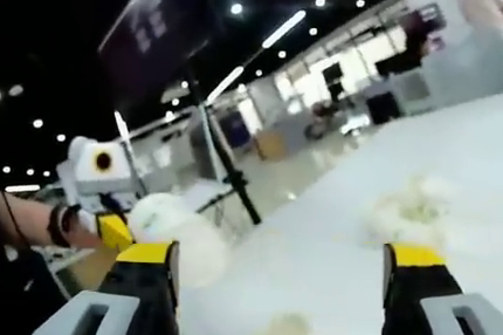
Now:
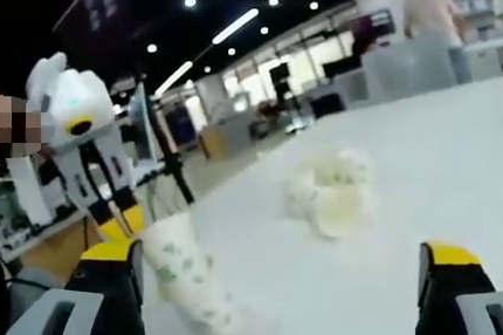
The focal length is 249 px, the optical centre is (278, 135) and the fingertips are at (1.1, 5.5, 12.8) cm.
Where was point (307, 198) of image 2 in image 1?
[391, 234]
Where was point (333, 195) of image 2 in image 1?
[420, 231]
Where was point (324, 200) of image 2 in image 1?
[410, 237]
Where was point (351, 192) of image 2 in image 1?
[437, 227]
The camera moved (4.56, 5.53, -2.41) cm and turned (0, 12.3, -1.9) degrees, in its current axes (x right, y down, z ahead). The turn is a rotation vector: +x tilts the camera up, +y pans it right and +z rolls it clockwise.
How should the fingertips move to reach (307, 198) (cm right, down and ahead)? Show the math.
In image 1: (391, 234)
Lens distortion: too large to triangulate
Estimated depth ≈ 38.9 cm
Right of the camera ≈ 4.7 cm
Down from the camera ≈ 10.2 cm
From the fingertips = (right, down, depth) - fingertips = (4.7, 10.2, 38.9) - (1.1, 5.5, 12.8) = (3.6, 4.7, 26.1) cm
Would closing now pinch that exact spot? no
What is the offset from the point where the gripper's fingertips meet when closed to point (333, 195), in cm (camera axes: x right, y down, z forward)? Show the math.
In image 1: (420, 231)
Lens distortion: too large to triangulate
Estimated depth ≈ 35.0 cm
Right of the camera ≈ 8.2 cm
Down from the camera ≈ 8.8 cm
From the fingertips = (right, down, depth) - fingertips = (8.2, 8.8, 35.0) - (1.1, 5.5, 12.8) = (7.1, 3.3, 22.2) cm
Would closing now pinch that exact spot? no
